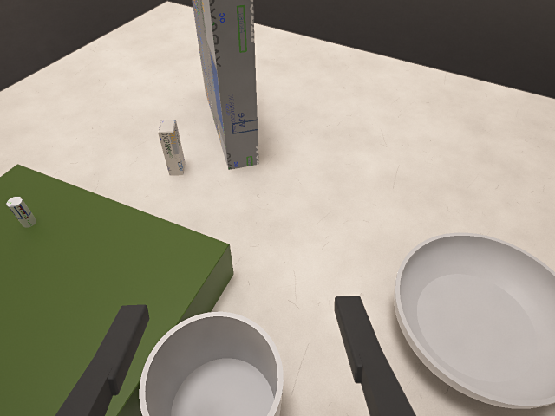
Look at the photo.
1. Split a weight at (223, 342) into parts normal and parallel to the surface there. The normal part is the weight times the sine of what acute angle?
~1°
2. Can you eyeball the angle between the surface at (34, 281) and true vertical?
~90°
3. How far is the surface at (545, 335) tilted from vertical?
~61°
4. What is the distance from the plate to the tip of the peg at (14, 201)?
~2.3 cm
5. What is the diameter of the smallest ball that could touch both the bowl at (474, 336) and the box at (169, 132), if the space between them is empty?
~21.6 cm
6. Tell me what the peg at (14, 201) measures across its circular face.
~1.0 cm
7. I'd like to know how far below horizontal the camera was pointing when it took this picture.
~48°
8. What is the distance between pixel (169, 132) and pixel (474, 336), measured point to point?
~28.6 cm
